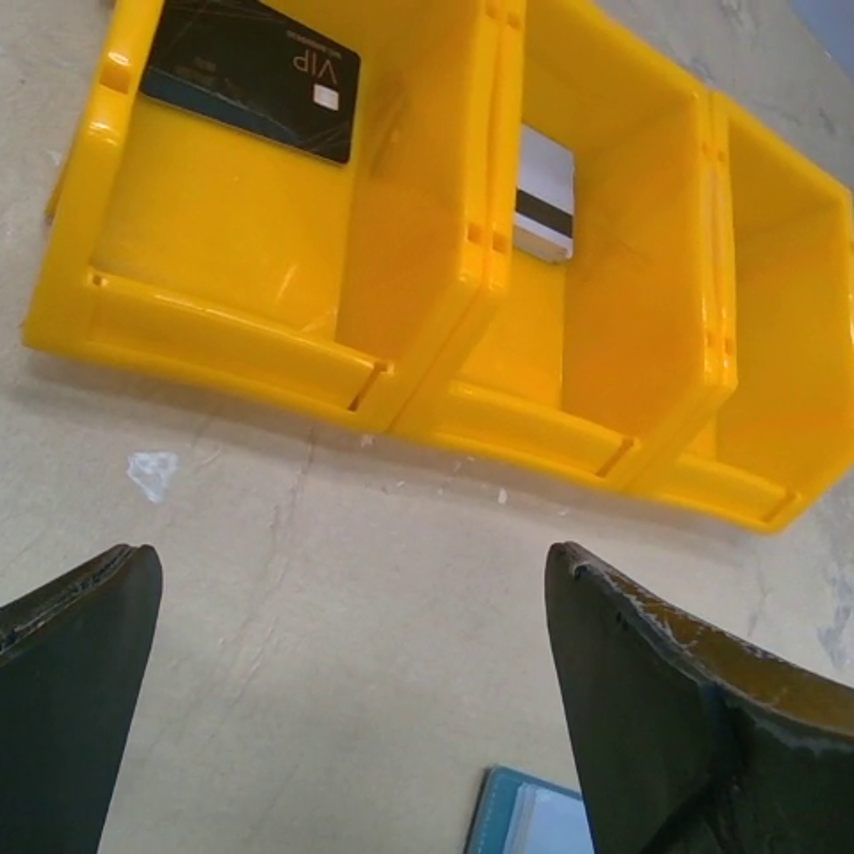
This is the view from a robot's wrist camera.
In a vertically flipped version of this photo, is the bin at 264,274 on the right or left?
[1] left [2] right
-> [1] left
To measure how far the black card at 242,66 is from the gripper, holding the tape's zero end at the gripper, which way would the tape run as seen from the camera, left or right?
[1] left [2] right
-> [1] left
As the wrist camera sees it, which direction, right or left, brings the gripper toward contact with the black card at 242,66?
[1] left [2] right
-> [1] left
